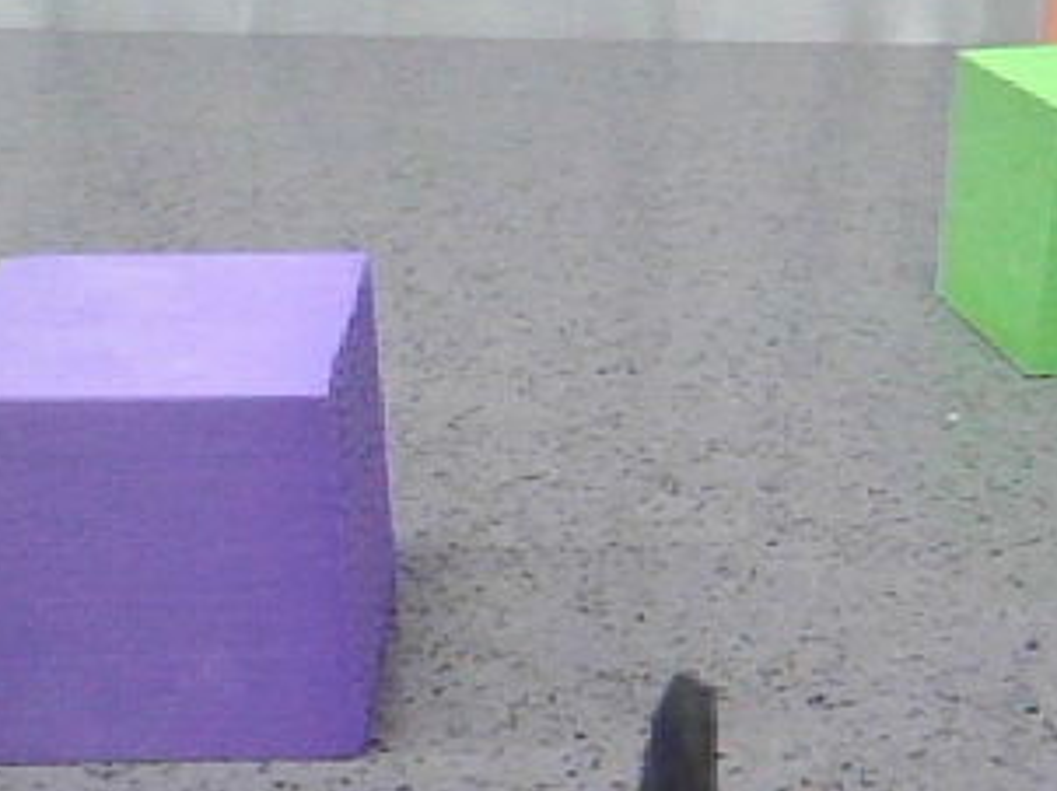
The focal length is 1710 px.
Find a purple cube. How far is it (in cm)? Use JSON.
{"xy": [134, 435], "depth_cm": 23.3}
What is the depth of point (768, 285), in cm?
45.2
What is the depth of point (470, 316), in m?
0.430
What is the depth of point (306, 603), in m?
0.246
